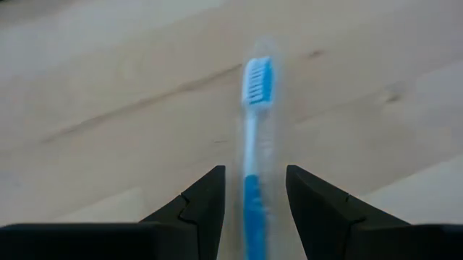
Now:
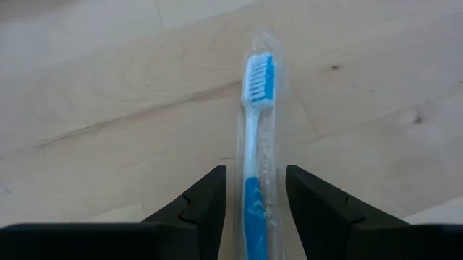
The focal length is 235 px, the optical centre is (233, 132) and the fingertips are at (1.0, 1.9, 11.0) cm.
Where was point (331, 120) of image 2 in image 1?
[314, 102]
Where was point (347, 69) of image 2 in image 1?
[328, 55]
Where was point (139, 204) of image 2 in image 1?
[136, 190]
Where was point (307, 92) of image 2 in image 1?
[292, 78]
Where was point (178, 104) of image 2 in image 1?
[174, 94]
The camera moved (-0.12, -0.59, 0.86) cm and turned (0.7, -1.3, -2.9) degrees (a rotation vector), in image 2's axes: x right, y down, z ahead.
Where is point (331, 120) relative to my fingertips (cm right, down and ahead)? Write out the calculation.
In image 1: (314, 102)
Lens distortion: small
Corrected for the turn = (314, 102) rotated by (-0.7, 1.3, 2.9) degrees = (321, 109)
Parallax in y = 109 − 120 = -11 px
Pixels from centre = 109 − 132 = -23 px
Depth = (focal length × move down − pixels from centre × move ahead) ÷ parallax = (235 × (-0.59) − (-23) × 0.86) ÷ (-11) = (-138.65 − (-19.78)) ÷ (-11) = -118.87 ÷ (-11) = 10.8 cm
Right of the camera = (x − centre x) × depth ÷ focal length = (331 − 233) × 10.8 ÷ 235 = 4.5 cm
Down from the camera = (y − centre y) × depth ÷ focal length = (120 − 132) × 10.8 ÷ 235 = -0.6 cm
Offset = (right, down, depth) − fingertips = (4.5, -0.6, 10.8) − (1.0, 1.9, 11.0) = (3.5, -2.5, -0.2) cm
Between the fingers? no
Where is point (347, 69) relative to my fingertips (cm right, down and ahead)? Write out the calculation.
In image 1: (328, 55)
Lens distortion: small
Corrected for the turn = (328, 55) rotated by (-0.7, 1.3, 2.9) degrees = (338, 62)
Parallax in x = 338 − 347 = -9 px, too small to triangulate
Depth ≈ 12.6 cm
Right of the camera = (x − centre x) × depth ÷ focal length = (347 − 233) × 12.6 ÷ 235 = 6.1 cm
Down from the camera = (y − centre y) × depth ÷ focal length = (69 − 132) × 12.6 ÷ 235 = -3.4 cm
Offset = (right, down, depth) − fingertips = (6.1, -3.4, 12.6) − (1.0, 1.9, 11.0) = (5.1, -5.3, 1.6) cm
Between the fingers? no
